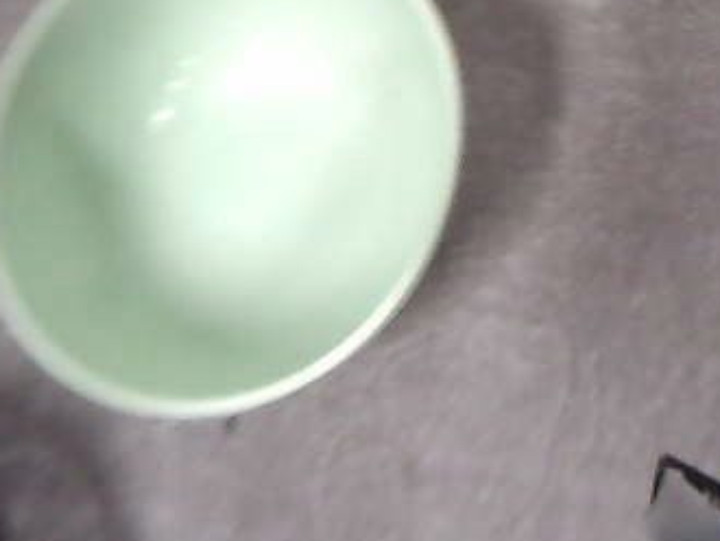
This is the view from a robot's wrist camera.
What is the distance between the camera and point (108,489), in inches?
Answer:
12.0 inches.
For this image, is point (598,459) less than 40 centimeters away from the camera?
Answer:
Yes.
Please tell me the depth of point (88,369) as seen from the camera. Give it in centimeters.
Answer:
25.4 centimeters.
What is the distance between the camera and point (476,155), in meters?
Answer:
0.291 meters.
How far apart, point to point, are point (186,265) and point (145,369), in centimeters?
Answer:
5.4 centimeters.
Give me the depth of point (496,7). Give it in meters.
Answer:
0.298 meters.
